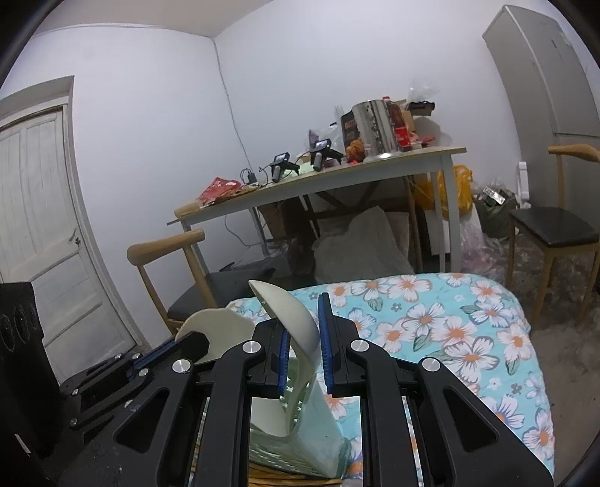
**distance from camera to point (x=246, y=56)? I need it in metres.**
1.739

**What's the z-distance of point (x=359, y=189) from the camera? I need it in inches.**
61.3

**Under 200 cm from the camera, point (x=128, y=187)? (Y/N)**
Y.

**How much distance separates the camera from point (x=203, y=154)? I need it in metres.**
1.789

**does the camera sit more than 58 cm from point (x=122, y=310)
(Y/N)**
Y.

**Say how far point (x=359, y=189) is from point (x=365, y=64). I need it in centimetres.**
109.5

